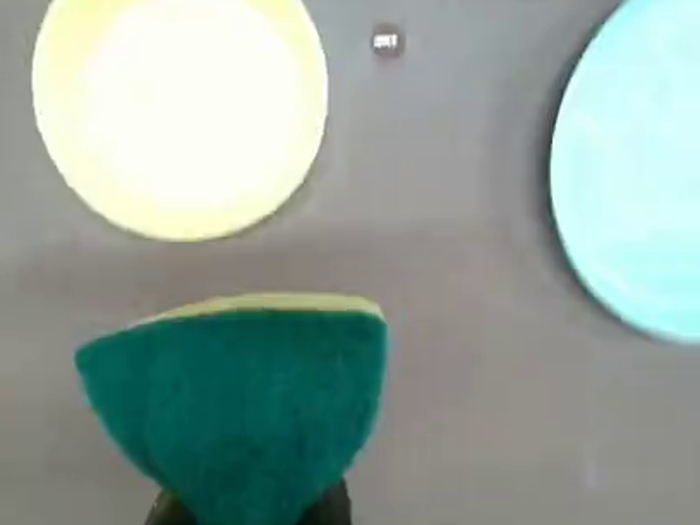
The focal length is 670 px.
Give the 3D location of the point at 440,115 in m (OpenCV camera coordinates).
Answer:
(0.043, -0.071, 0.330)

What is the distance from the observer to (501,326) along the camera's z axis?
352 mm

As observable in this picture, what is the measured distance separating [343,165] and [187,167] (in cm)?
7.5

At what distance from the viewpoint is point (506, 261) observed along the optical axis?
347 millimetres

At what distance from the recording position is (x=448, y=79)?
328 mm

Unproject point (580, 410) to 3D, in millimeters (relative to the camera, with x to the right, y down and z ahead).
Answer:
(125, 81, 366)

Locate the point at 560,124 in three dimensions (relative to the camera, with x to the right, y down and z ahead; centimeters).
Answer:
(9.7, -6.4, 32.2)

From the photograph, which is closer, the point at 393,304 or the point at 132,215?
the point at 132,215

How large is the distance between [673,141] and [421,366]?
0.548 ft

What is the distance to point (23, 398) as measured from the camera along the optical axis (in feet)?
1.071

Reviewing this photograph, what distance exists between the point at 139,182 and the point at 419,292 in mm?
148

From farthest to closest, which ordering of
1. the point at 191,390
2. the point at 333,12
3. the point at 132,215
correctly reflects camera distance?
the point at 333,12 > the point at 132,215 > the point at 191,390

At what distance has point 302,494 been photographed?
121 mm

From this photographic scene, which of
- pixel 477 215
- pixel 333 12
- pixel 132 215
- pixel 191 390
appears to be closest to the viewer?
pixel 191 390

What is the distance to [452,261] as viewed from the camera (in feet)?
1.125

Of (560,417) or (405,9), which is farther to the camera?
(560,417)

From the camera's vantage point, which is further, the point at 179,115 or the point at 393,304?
the point at 393,304

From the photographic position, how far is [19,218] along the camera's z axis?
31.2 centimetres

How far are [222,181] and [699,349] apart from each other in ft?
0.879

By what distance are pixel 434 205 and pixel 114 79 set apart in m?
0.163

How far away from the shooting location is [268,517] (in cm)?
11.8

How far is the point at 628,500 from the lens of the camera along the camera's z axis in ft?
1.247
